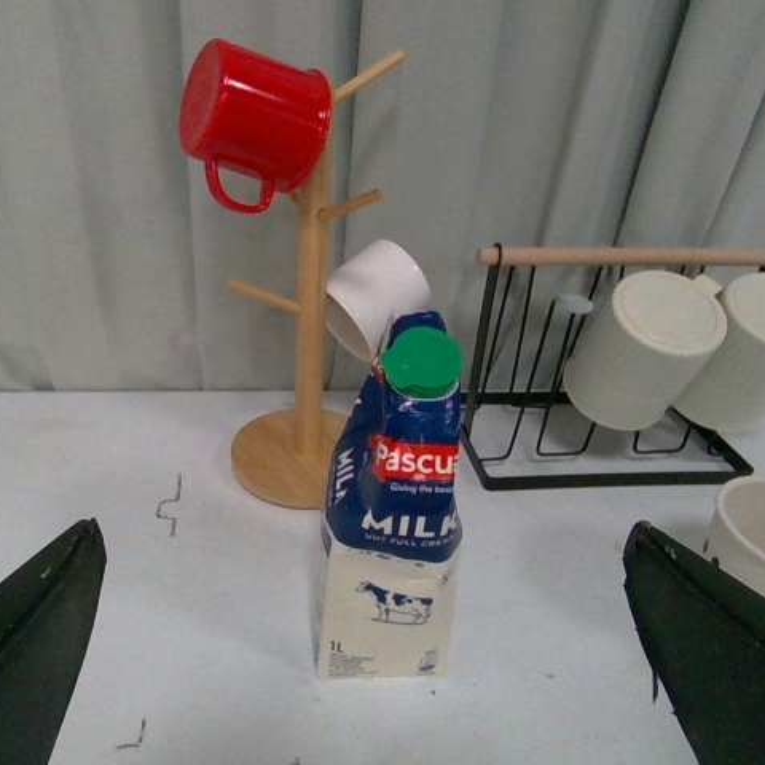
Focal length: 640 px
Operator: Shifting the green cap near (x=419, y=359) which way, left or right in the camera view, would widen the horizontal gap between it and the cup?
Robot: right
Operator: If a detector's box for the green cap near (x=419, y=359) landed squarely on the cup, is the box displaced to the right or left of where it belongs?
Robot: left
